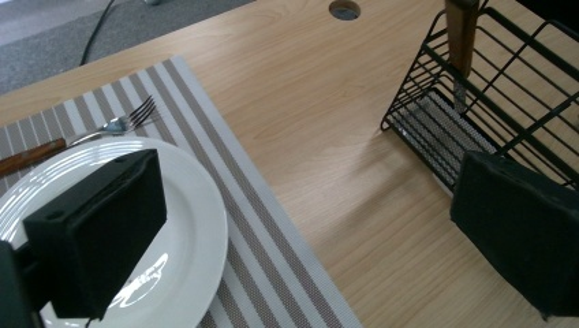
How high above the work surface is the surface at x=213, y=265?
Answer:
Around 3.5 cm
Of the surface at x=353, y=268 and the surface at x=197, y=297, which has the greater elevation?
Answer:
The surface at x=197, y=297
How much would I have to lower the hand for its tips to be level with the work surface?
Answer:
Around 19.0 cm
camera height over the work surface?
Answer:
Around 29.0 cm
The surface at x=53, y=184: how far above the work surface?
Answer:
Around 3.3 cm
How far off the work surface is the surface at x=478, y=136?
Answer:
Around 1.6 cm
